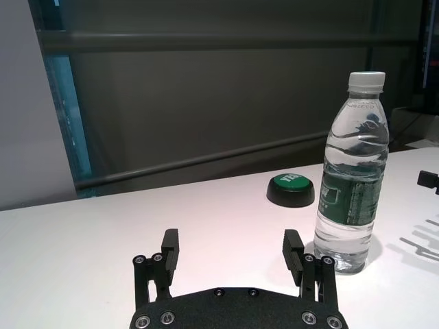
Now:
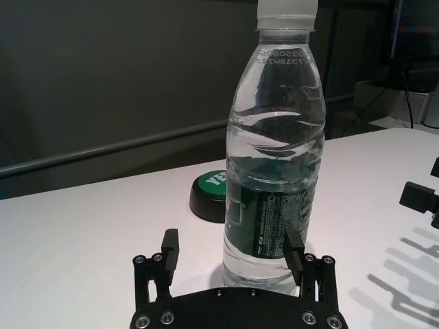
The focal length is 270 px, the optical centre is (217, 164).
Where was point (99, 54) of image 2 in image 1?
[228, 91]
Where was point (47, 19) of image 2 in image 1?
[197, 67]
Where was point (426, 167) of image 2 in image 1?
out of view
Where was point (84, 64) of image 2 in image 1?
[217, 98]
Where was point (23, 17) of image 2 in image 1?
[182, 67]
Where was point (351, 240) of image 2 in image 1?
out of view
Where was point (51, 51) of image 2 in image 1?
[196, 90]
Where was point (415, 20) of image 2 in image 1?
out of view
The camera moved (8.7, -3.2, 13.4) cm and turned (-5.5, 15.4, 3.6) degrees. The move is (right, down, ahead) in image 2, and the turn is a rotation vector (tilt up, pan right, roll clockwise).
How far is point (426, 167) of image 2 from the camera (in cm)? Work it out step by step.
In image 1: out of view, so can't triangulate
Depth by eye ≈ 48.8 cm
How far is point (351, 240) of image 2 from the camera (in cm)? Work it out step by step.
In image 1: out of view, so can't triangulate
Depth by eye ≈ 31.2 cm
